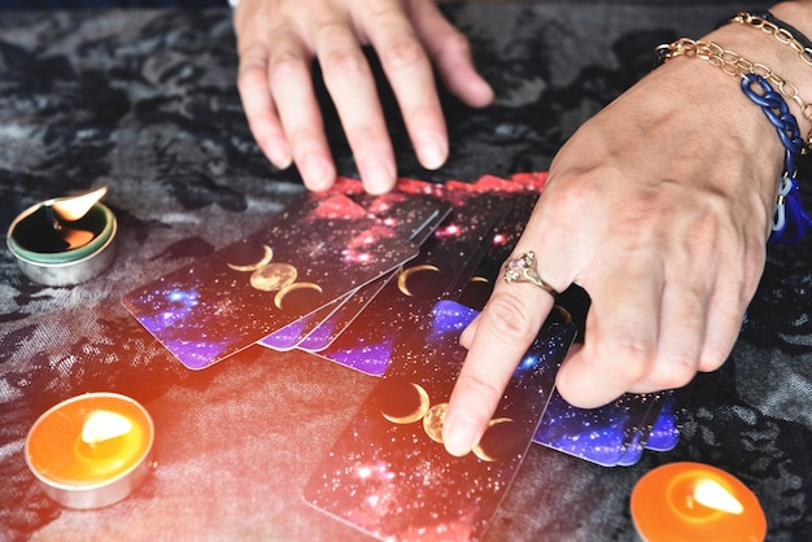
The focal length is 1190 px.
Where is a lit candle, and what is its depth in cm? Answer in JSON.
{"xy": [91, 449], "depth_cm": 35.1}
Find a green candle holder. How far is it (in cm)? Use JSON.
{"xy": [57, 252], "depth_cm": 41.6}
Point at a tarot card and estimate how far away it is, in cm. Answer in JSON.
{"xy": [269, 278], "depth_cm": 41.2}
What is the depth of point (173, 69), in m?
0.53
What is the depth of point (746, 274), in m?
0.37
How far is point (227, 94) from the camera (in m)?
0.52
